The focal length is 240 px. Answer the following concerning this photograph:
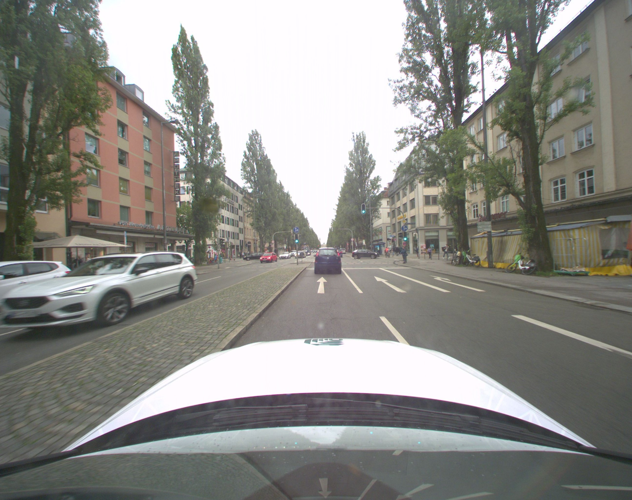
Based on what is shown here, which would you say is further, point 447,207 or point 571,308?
point 447,207

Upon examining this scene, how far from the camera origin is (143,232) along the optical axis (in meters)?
24.8

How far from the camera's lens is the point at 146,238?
90.2ft

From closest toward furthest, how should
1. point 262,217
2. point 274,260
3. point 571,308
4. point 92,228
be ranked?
1. point 571,308
2. point 92,228
3. point 274,260
4. point 262,217

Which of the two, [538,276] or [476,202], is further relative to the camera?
[476,202]

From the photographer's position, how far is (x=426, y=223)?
43.5 meters

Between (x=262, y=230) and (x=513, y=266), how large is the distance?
53.8 metres

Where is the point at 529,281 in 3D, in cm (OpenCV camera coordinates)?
(825, 129, 931)

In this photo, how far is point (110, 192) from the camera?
23.1m

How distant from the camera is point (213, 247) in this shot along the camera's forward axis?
153 ft

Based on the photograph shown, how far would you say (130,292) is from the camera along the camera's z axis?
19.1ft

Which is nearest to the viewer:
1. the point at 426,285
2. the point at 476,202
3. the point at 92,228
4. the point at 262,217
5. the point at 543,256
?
the point at 426,285

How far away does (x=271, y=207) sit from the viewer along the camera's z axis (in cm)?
6931

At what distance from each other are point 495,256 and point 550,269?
4.07 metres

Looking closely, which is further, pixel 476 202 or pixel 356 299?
pixel 476 202

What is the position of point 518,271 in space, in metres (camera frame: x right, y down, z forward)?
(10.58, 1.18, 12.65)

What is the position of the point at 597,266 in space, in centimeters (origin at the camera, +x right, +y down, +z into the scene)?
(1227, 78, 1050)

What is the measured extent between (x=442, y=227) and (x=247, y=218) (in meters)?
54.2

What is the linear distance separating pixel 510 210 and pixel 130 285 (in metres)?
28.0

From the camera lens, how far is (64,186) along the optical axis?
13406 millimetres

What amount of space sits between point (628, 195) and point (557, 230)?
6.96 meters

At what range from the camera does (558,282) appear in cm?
890

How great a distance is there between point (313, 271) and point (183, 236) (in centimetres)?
2491
